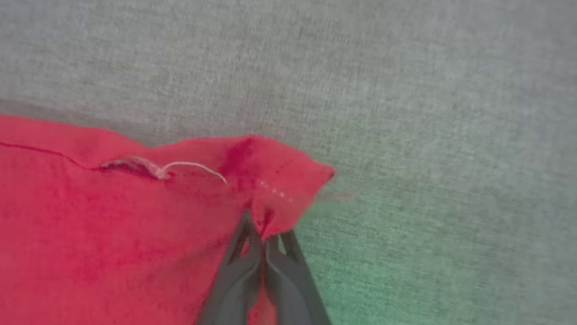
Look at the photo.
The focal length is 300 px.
What is the true 3D distance from the spot at pixel (287, 84) to the spot at pixel (198, 137) (m)? Round it.
Answer:
The distance of the spot at pixel (287, 84) from the spot at pixel (198, 137) is about 0.04 m.
How far away does the spot at pixel (520, 169) sit from the point where this was shot (m)? Round it.
Answer:
The distance from the camera to the spot at pixel (520, 169) is 0.13 m.
i need the depth for the spot at pixel (198, 137)
(Unit: m) Round it.
Answer:
In camera coordinates, the spot at pixel (198, 137) has a depth of 0.12 m.
How far back from the lens is the spot at pixel (434, 247) (m)? Round it.
Answer:
From where the picture was taken, the spot at pixel (434, 247) is about 0.12 m away.
Determine whether the spot at pixel (205, 122) is positioned at a distance of less than 0.18 m from the camera.
Answer:
Yep.
Straight-line distance, the spot at pixel (434, 247) to the spot at pixel (520, 169) (m)? Round it.
Answer:
The direct distance between the spot at pixel (434, 247) and the spot at pixel (520, 169) works out to 0.05 m.
